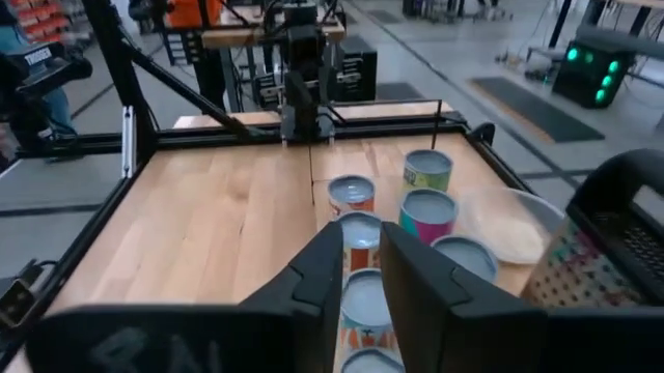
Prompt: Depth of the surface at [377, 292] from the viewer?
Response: around 0.318 m

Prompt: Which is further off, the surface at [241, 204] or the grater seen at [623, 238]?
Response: the surface at [241, 204]

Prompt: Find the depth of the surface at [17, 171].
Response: around 2.406 m

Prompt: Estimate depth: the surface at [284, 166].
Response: around 0.687 m

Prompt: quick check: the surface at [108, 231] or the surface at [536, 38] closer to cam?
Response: the surface at [108, 231]

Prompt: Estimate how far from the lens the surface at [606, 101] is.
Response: around 3.212 m

